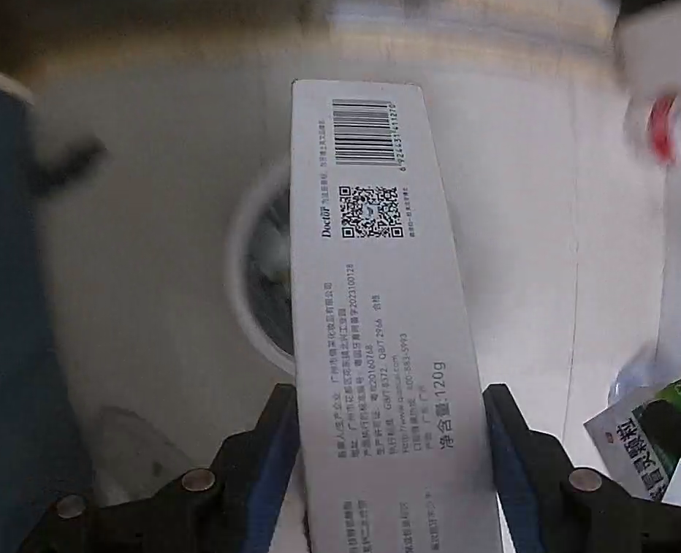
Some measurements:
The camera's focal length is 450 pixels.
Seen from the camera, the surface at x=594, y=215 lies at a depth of 80.0 centimeters.
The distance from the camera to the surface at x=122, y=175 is 62.9 centimeters.
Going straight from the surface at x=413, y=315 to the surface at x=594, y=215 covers 85.7 centimeters.
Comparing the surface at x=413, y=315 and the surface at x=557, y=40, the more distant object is the surface at x=557, y=40.
